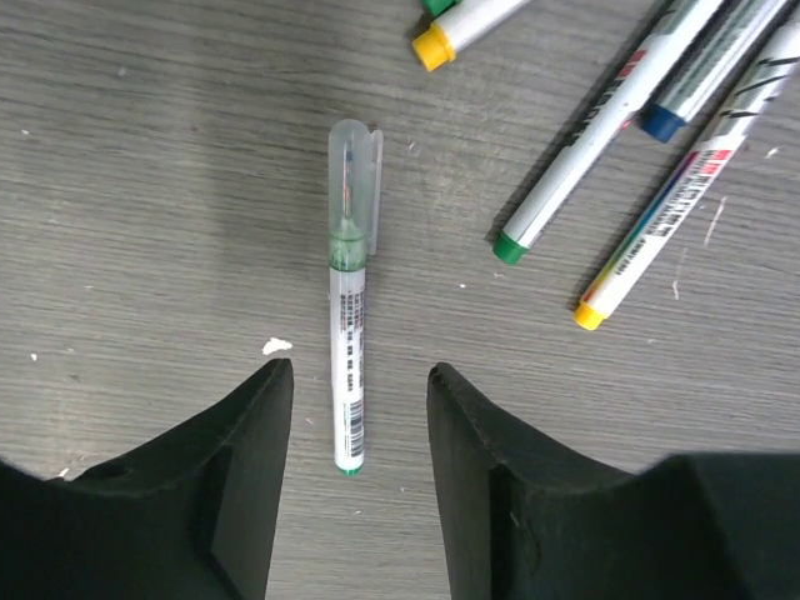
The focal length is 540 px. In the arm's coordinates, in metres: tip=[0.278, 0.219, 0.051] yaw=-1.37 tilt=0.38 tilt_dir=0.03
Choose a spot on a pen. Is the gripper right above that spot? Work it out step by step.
Pen: at (795, 38)
Spot straight below the gripper: (351, 315)
Error right in the picture: about 0.117 m
Error up in the picture: about 0.082 m
Picture right, in the arm's axes = (cos(yaw), sin(yaw)) = (cos(-1.37), sin(-1.37)) = (0.199, -0.980)
Picture up, in the arm's axes = (-sin(yaw), cos(yaw)) = (0.980, 0.199)
Move = error right * picture right + error up * picture up = 0.117 * (0.199, -0.980) + 0.082 * (0.980, 0.199) = (0.104, -0.098) m
New position = tip + move = (0.278, 0.219) + (0.104, -0.098) = (0.382, 0.121) m
Length of the move = sqrt(0.104^2 + (-0.098)^2) = 0.143 m
Lined up (within 0.02 m)? 0.143 >= 0.02, so no
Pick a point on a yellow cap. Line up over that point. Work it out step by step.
Yellow cap: at (434, 50)
Spot straight below the gripper: (351, 315)
Error right in the picture: about 0.021 m
Error up in the picture: about 0.079 m
Picture right, in the arm's axes = (cos(yaw), sin(yaw)) = (cos(-1.37), sin(-1.37)) = (0.199, -0.980)
Picture up, in the arm's axes = (-sin(yaw), cos(yaw)) = (0.980, 0.199)
Move = error right * picture right + error up * picture up = 0.021 * (0.199, -0.980) + 0.079 * (0.980, 0.199) = (0.082, -0.005) m
New position = tip + move = (0.278, 0.219) + (0.082, -0.005) = (0.360, 0.214) m
Length of the move = sqrt(0.082^2 + (-0.005)^2) = 0.082 m
Lined up already (within 0.02 m)? 0.082 >= 0.02, so no
